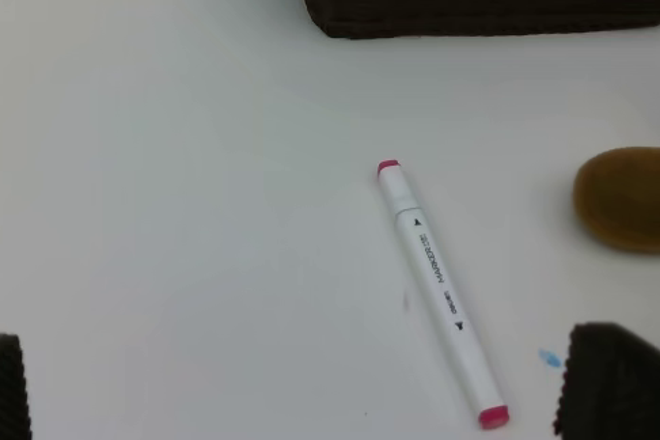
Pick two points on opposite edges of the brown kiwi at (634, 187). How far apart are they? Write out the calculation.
Real size ≈ 5.7 cm
Edges: (634, 147), (634, 251)
Size in the image = 251 - 147 = 104 px
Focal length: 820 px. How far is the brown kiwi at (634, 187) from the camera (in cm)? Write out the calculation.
Depth = focal length · real size / size in the image = 820 · 5.7 / 104 = 44.9 cm
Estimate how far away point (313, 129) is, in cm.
49.8
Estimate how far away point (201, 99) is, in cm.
51.7
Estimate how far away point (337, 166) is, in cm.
47.8
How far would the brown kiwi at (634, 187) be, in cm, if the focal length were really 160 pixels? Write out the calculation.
Depth = focal length · real size / size in the image = 160 · 5.7 / 104 = 8.8 cm
